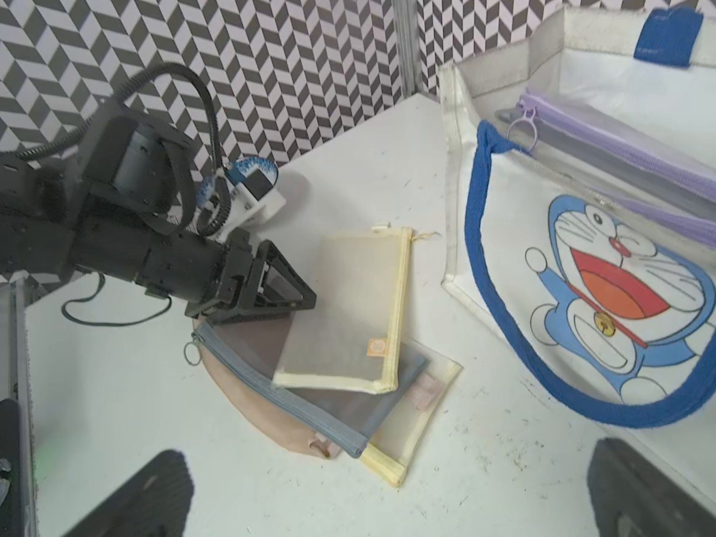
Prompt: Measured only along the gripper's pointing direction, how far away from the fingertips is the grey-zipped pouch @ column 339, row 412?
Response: about 211 millimeters

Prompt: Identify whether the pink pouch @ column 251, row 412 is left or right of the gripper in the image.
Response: left

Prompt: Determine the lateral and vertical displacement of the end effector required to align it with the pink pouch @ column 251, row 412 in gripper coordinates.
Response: left by 117 millimeters, down by 229 millimeters

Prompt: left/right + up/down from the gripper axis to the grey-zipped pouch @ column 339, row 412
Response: left by 30 millimeters, down by 218 millimeters

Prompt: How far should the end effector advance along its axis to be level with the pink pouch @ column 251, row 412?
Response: about 219 millimeters

